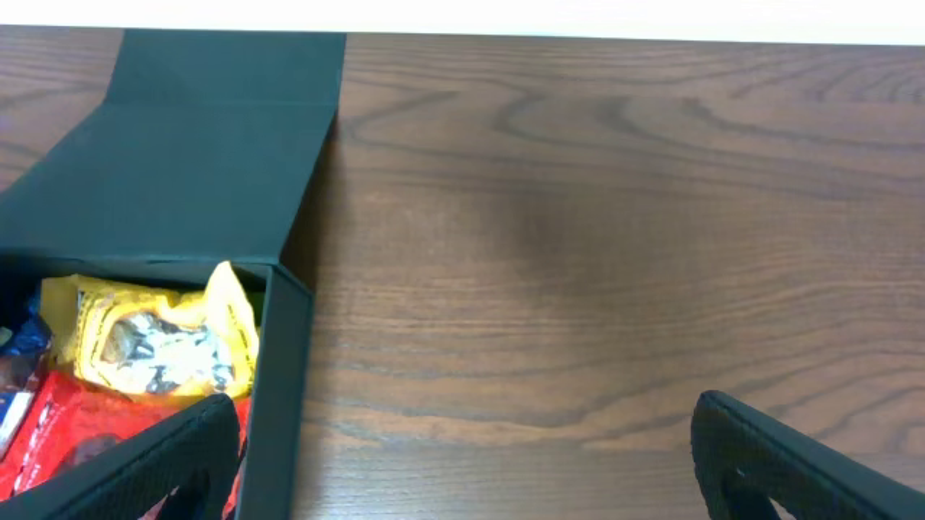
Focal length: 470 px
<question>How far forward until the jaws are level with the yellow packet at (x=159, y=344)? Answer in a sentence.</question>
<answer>The fingertips would draw level with the yellow packet at (x=159, y=344) after a forward move of 16.4 cm.</answer>
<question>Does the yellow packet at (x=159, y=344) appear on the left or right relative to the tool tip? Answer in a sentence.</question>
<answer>Aligning the TCP with the yellow packet at (x=159, y=344) requires a shift to the left.</answer>
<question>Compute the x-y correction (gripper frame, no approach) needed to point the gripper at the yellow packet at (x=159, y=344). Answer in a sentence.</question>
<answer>To center the yellow packet at (x=159, y=344) on the tool axis, the gripper moves 18.4 cm to the left and 9.5 cm down.</answer>
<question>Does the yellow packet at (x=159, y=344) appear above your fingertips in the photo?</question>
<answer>Yes.</answer>
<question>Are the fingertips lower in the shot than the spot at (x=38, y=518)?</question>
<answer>No.</answer>
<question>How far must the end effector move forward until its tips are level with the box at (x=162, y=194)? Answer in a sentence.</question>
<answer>For the fingertips to be even with the box at (x=162, y=194), the arm must advance 22.8 cm.</answer>
